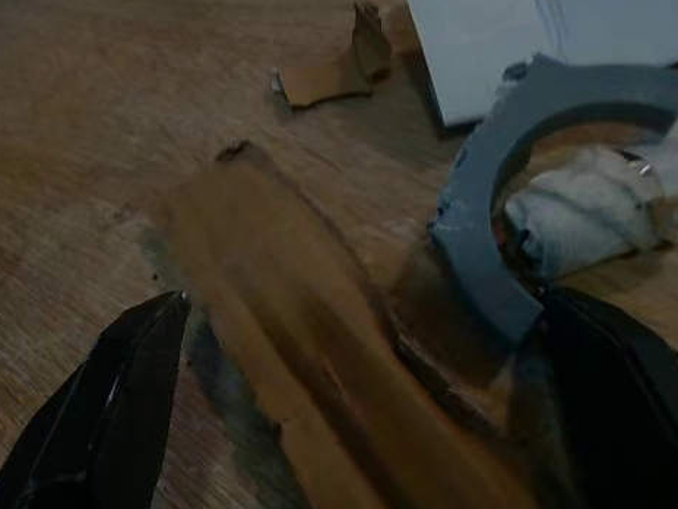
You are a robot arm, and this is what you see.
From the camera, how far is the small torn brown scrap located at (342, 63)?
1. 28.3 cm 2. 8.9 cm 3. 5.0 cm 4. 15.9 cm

4

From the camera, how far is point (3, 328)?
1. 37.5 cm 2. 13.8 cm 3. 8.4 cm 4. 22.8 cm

2

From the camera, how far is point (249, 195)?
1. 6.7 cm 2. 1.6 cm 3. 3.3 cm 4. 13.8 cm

4

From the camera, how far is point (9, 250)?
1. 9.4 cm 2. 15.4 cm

2

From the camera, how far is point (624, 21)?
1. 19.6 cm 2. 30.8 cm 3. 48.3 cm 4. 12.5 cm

4

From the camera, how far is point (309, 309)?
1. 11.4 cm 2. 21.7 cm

1

